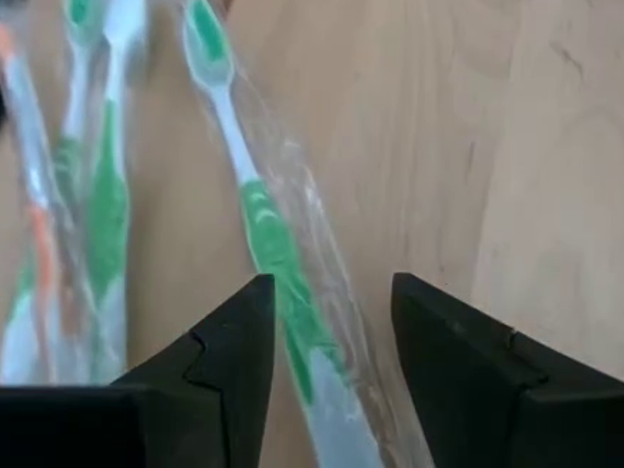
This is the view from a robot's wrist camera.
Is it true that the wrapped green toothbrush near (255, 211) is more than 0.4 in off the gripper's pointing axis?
yes
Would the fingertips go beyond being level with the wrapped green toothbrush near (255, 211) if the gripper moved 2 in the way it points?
yes
